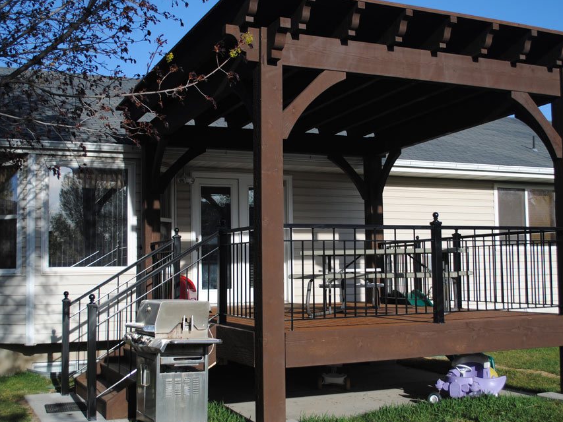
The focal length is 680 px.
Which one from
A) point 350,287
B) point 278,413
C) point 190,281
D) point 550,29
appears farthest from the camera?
point 350,287

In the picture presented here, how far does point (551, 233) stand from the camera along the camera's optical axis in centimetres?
1313

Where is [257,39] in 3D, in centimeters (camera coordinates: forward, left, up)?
(612, 22, 154)

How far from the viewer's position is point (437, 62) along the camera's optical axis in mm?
6941

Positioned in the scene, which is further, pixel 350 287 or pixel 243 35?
pixel 350 287

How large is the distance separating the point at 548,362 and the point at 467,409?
3829 mm

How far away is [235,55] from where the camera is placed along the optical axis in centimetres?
610

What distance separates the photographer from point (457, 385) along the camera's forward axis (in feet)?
23.6

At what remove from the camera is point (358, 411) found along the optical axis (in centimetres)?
702

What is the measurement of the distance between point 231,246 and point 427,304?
316 centimetres

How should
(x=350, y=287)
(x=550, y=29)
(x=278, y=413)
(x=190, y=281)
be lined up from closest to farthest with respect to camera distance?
(x=278, y=413)
(x=550, y=29)
(x=190, y=281)
(x=350, y=287)

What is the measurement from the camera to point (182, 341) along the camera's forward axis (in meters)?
5.91

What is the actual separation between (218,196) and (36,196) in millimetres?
2646

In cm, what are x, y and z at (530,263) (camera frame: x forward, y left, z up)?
(1296, -481, -101)

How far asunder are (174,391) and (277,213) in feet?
5.89

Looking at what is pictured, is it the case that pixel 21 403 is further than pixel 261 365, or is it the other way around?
pixel 21 403

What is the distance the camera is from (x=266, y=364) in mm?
5894

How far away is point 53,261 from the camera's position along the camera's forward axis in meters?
9.43

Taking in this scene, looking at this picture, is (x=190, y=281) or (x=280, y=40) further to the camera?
(x=190, y=281)

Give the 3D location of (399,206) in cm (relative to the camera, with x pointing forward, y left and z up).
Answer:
(1178, -206, 8)

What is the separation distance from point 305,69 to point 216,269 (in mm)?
4827

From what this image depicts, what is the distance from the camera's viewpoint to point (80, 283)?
9.44 meters

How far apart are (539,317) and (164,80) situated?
4937 millimetres
